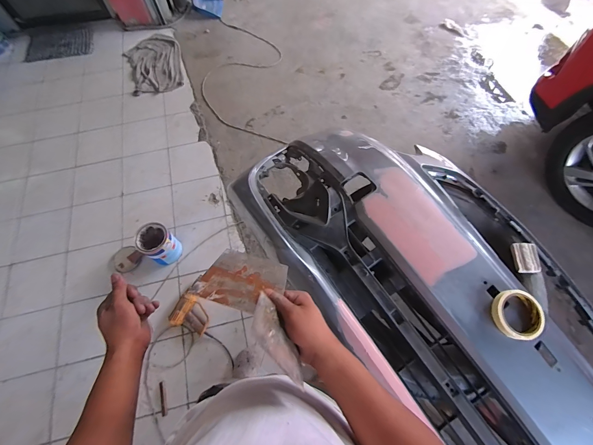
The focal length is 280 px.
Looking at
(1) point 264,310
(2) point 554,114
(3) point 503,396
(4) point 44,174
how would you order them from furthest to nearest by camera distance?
(4) point 44,174
(2) point 554,114
(3) point 503,396
(1) point 264,310

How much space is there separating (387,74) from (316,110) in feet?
2.31

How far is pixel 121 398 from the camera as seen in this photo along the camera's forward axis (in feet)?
1.36

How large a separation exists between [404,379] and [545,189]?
1.92 metres

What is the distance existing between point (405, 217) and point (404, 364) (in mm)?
323

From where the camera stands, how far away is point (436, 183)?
29.97 inches

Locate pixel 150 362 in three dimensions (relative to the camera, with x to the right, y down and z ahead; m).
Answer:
(-0.718, 0.690, 1.402)

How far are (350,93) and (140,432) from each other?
241.6 centimetres

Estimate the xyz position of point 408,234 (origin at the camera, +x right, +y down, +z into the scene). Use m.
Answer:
(0.257, 0.027, 0.654)

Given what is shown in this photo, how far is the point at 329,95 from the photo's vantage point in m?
2.21

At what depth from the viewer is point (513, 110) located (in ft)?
7.07

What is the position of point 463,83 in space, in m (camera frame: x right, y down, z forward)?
(1.321, -1.093, 2.248)

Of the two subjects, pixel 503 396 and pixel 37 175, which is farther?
pixel 37 175

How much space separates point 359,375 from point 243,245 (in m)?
1.33

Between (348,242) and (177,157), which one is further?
(177,157)

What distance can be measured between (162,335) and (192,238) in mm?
544

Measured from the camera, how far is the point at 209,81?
2303mm

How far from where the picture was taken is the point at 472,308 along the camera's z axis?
60.2 centimetres

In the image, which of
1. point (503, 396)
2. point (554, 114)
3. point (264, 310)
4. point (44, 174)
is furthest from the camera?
point (44, 174)

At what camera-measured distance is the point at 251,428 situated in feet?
1.09

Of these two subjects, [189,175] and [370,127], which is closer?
[189,175]

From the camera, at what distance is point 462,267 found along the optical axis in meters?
0.62

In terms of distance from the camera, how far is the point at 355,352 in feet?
1.88
